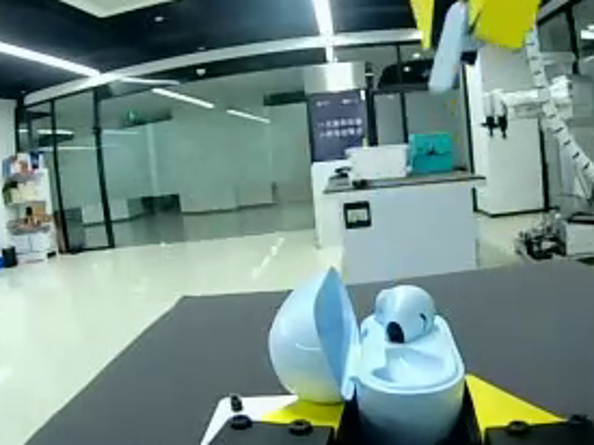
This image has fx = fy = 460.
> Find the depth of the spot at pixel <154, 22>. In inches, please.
168.1
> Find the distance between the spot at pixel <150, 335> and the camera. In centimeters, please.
64.8
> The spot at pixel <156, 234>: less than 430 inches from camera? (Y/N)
Y.
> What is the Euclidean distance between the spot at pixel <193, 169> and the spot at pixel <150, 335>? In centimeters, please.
475.5
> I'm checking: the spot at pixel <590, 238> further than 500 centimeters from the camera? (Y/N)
N.
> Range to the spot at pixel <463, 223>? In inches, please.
99.1
